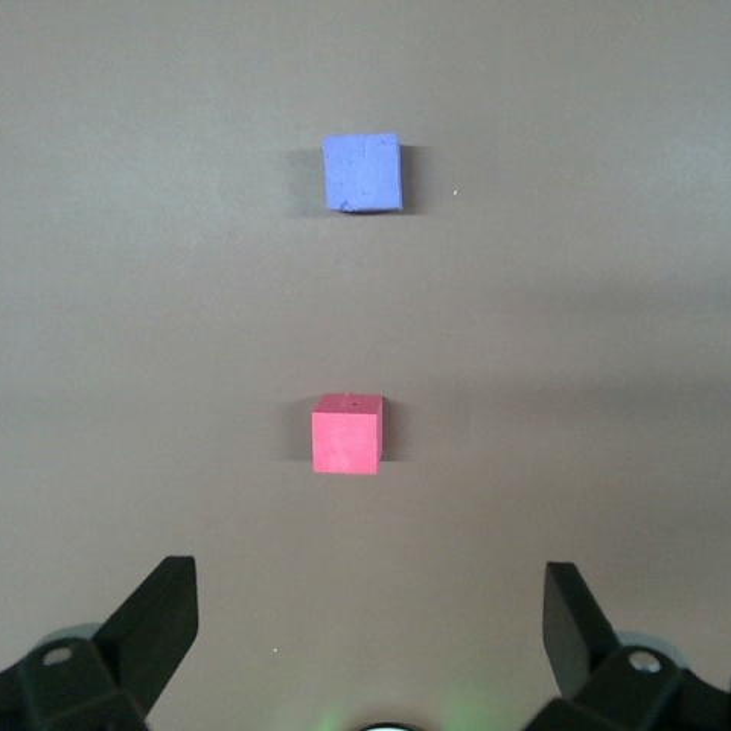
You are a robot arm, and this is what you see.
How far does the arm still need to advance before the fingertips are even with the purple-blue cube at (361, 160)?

In the pointing direction, the distance still to close between the jaws and the purple-blue cube at (361, 160) is 13.4 in.

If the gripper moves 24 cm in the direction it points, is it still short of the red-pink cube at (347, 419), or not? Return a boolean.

true

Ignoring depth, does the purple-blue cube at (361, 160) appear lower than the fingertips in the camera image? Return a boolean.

False.

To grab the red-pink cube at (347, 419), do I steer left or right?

With respect to the fingers, the red-pink cube at (347, 419) is located on the left.

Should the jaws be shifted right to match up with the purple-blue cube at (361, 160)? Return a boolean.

false

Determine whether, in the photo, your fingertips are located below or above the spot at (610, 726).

The fingertips appear above the spot at (610, 726) in the photo.

